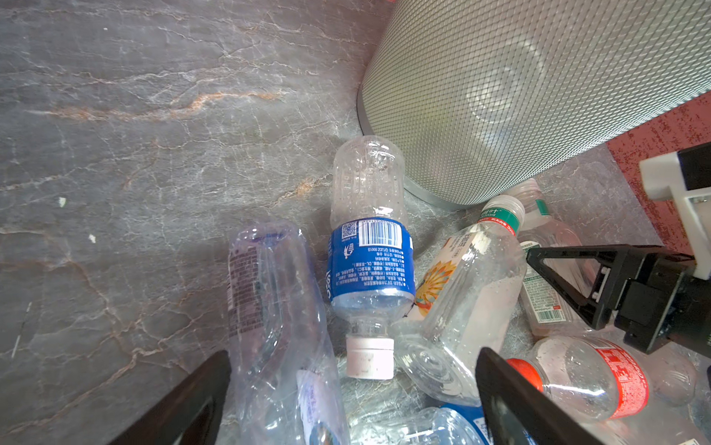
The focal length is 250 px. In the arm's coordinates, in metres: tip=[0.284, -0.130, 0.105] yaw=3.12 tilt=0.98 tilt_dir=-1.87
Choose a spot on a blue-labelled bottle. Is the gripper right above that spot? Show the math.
Blue-labelled bottle: pixel (369, 261)
Where the gripper would land: (317, 362)
Offset right in the picture ≈ 0.029 m
Offset up in the picture ≈ 0.052 m
Picture right, in the arm's axes = (cos(yaw), sin(yaw)) = (cos(3.12), sin(3.12)) = (-1.000, 0.022)
Picture up, in the arm's axes = (-sin(yaw), cos(yaw)) = (-0.022, -1.000)
Move = offset right × picture right + offset up × picture up = 0.029 × (-1.000, 0.022) + 0.052 × (-0.022, -1.000) = (-0.030, -0.051) m
New position = tip + move = (0.284, -0.130) + (-0.030, -0.051) = (0.254, -0.181) m
Length of the move = √((-0.030)² + (-0.051)²) = 0.059 m
Lined up (within 0.02 m)? 0.059 ≥ 0.02, so no
